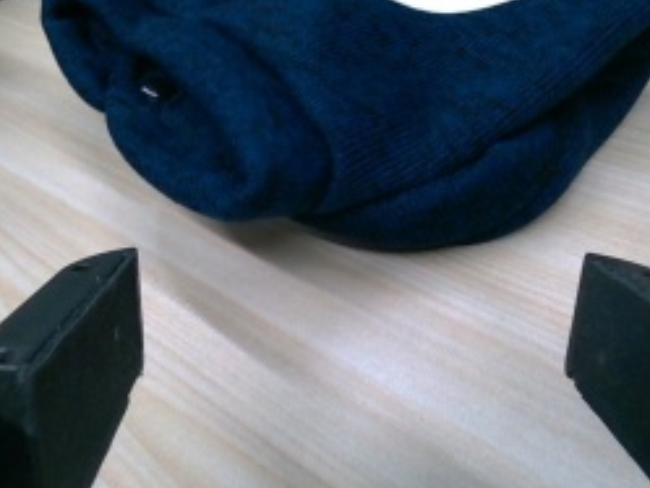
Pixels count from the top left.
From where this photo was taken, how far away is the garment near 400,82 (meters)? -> 0.163 m or so.
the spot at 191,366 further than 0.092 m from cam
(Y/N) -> Y
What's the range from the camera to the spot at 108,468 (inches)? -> 5.5 in.
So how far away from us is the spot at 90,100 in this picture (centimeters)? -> Estimated at 19.7 cm.
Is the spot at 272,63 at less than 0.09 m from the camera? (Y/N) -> N
